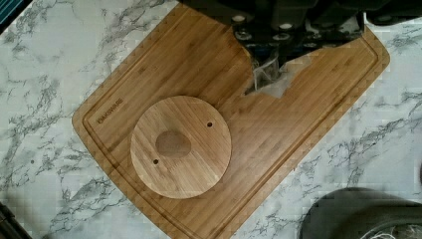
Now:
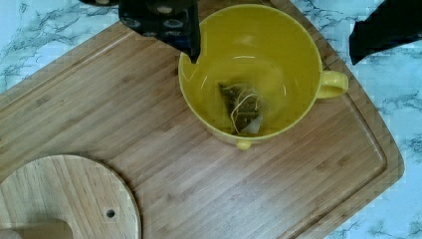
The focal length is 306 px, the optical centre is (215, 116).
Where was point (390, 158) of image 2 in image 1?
[379, 53]
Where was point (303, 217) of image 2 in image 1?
[328, 104]
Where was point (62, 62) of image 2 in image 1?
[147, 42]
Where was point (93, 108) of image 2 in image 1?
[176, 67]
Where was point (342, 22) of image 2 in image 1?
out of view
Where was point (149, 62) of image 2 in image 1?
[204, 28]
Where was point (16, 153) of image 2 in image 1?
[135, 107]
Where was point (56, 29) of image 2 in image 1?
[131, 22]
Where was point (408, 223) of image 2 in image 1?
[400, 95]
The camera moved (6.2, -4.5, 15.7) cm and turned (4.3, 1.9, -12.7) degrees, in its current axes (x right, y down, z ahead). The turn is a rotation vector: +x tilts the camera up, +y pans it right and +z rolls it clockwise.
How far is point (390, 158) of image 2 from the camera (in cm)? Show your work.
Same point in image 1: (379, 53)
Lens distortion: small
With the camera's turn undone = (379, 53) rotated by (-4.3, -1.9, 12.7) degrees = (372, 113)
Parallax in y = 113 - 158 = -45 px
Pixels from centre = 113 - 116 = -3 px
Depth = (focal length * move down - pixels from centre * move ahead) / parallax = (306 * (-4.5) - (-3) * 15.7) / (-45) = (-1377 - (-47.1)) / (-45) = -1329.9 / (-45) = 29.6 cm
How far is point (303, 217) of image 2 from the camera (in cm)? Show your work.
Same point in image 1: (328, 104)
Lens distortion: small
With the camera's turn undone = (328, 104) rotated by (-4.3, -1.9, 12.7) degrees = (314, 151)
Parallax in y = 151 - 217 = -66 px
Pixels from centre = 151 - 116 = 35 px
Depth = (focal length * move down - pixels from centre * move ahead) / parallax = (306 * (-4.5) - 35 * 15.7) / (-66) = (-1377 - 549.5) / (-66) = -1926.5 / (-66) = 29.2 cm
